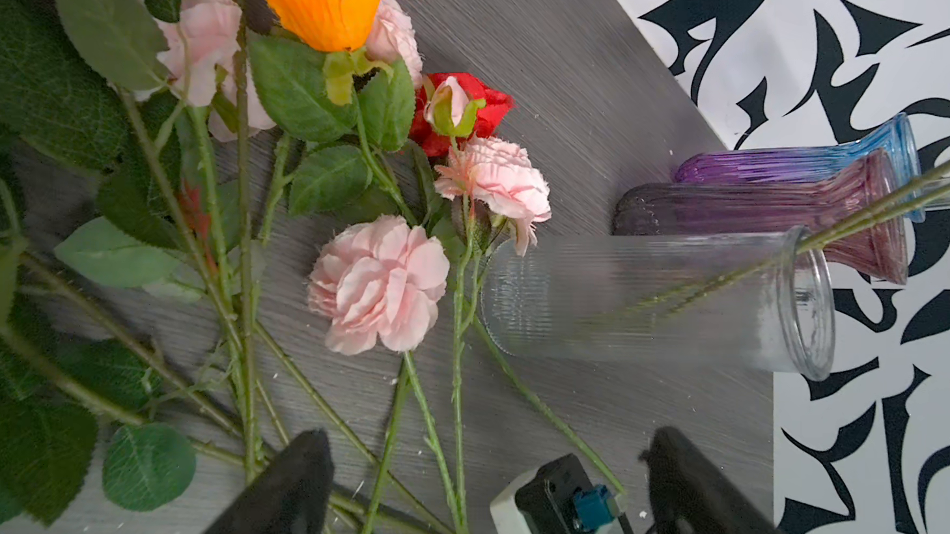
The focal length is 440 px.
[request] How far would the fingers have to move in a straight line to touch the pink ruffled bloom at <379, 271>? Answer in a sentence.
[reply] The gap from the gripper tips to the pink ruffled bloom at <379, 271> is around 4.9 inches.
[request] After a 2 inches push forward along its pointing axis, is the end effector still shy of the big leaf at <36, 442>?
[reply] No
[request] how far away is the thick green flower stem at <401, 382> from the camera in this shot
Answer in a sentence.
[reply] From the lens, the thick green flower stem at <401, 382> is about 10.8 inches away.
